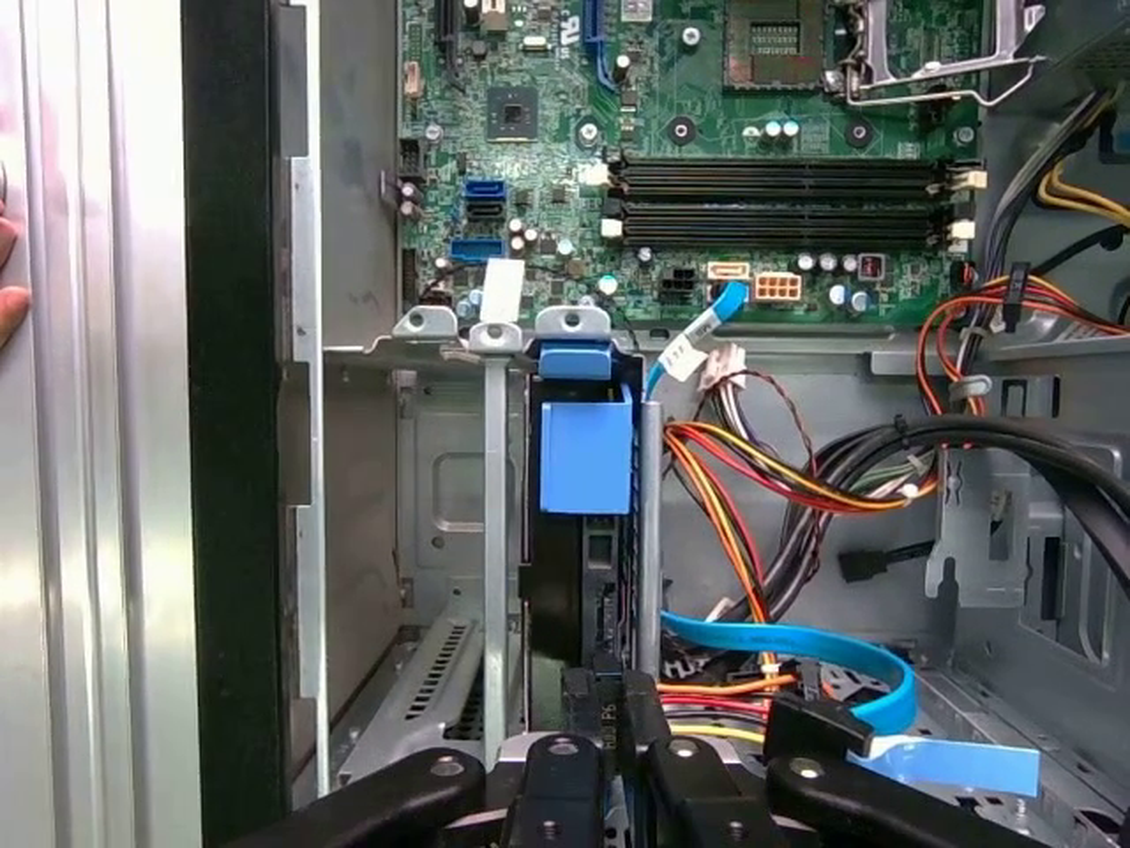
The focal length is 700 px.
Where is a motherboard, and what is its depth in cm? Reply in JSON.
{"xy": [657, 151], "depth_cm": 29.5}
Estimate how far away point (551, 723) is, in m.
0.170
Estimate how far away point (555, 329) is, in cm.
16.0
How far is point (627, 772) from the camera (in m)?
0.124
